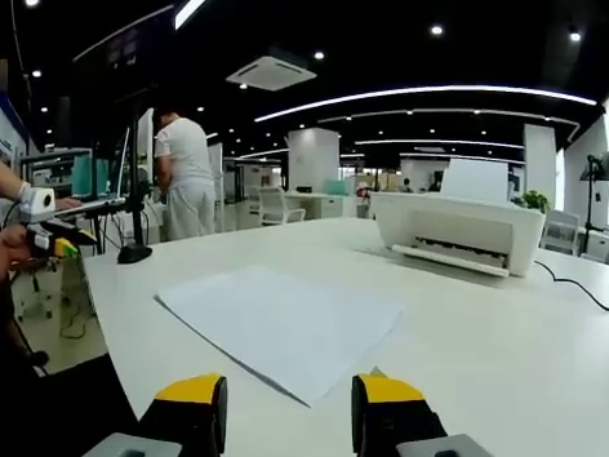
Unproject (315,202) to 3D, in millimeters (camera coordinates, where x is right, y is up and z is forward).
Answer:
(170, 409, 4171)

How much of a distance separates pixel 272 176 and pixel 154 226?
13.186 feet

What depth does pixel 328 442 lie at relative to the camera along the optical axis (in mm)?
135

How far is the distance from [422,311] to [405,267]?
20.9cm

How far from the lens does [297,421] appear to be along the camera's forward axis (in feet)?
0.507

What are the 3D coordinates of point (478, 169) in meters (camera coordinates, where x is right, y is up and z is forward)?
(0.564, 0.203, 0.740)

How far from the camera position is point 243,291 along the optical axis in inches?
15.59

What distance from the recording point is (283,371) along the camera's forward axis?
0.698ft

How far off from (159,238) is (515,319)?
238.7 centimetres

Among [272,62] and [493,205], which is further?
[272,62]

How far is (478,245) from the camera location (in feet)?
1.785

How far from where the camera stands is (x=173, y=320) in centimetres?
29.2

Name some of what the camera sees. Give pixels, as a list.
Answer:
- person (189,173)

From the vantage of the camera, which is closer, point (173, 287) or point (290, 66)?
point (173, 287)

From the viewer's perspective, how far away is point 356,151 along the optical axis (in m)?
6.062

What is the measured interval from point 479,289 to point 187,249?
670 millimetres

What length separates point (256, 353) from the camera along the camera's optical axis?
0.238 meters

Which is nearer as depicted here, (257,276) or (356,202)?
(257,276)
